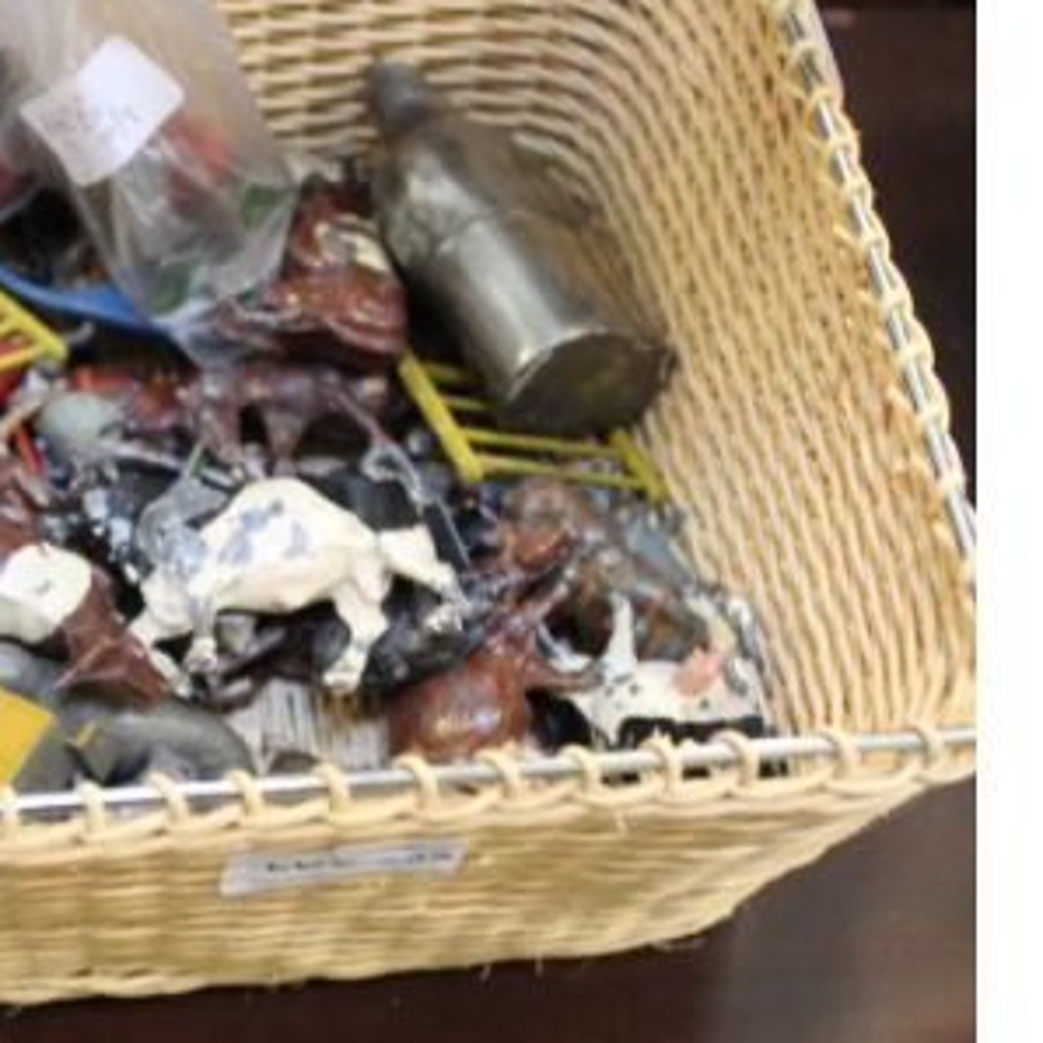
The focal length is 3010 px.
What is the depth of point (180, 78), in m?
0.726
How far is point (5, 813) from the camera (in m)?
0.558
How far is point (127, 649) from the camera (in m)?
0.652
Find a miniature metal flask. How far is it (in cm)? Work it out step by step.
Location: (509, 264)
Edges: (372, 64), (624, 425)
Size in pixels = sqrt((624 - 372)^2 + (425 - 64)^2) = 440 px
Physical size ≈ 10.7 cm
Distance from the camera = focal length * physical size / size in pixels = 3010 * 10.7 / 440 = 73.2 cm
